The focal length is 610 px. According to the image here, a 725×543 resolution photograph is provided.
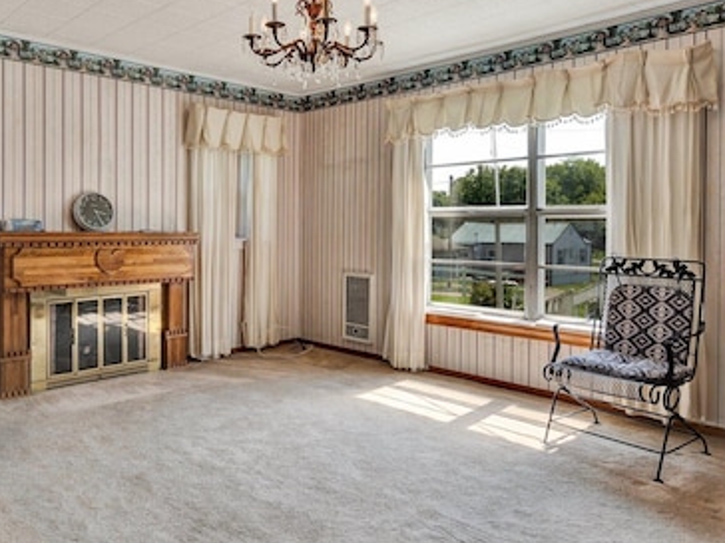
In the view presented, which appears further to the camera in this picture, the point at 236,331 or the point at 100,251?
the point at 236,331

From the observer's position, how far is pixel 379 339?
5.91 m

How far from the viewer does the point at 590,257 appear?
15.5 feet

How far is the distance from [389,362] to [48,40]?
401cm

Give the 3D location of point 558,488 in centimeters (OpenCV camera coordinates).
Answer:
(93, 105, 319)

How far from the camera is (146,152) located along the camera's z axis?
5189mm

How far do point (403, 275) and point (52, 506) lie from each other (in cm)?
350

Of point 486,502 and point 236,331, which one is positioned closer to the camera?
point 486,502

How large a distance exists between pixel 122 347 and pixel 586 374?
3.53 metres

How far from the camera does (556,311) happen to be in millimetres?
4969

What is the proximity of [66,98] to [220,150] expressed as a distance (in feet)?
4.93

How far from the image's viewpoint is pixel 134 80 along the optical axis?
5.06 meters

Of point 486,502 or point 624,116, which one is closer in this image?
point 486,502

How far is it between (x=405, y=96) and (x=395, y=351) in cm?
232

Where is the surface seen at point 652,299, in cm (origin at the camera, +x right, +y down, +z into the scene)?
(180, 16, 414)

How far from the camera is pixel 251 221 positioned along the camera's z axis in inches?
235

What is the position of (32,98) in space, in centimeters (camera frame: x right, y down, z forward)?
(-260, -136, 440)

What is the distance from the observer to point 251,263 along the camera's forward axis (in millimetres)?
5998

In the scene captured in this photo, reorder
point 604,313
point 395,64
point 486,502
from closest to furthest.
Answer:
point 486,502
point 604,313
point 395,64

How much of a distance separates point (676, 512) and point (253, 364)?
347cm

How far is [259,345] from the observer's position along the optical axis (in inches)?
240

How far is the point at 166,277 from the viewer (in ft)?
16.8

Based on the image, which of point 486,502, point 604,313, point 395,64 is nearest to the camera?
point 486,502
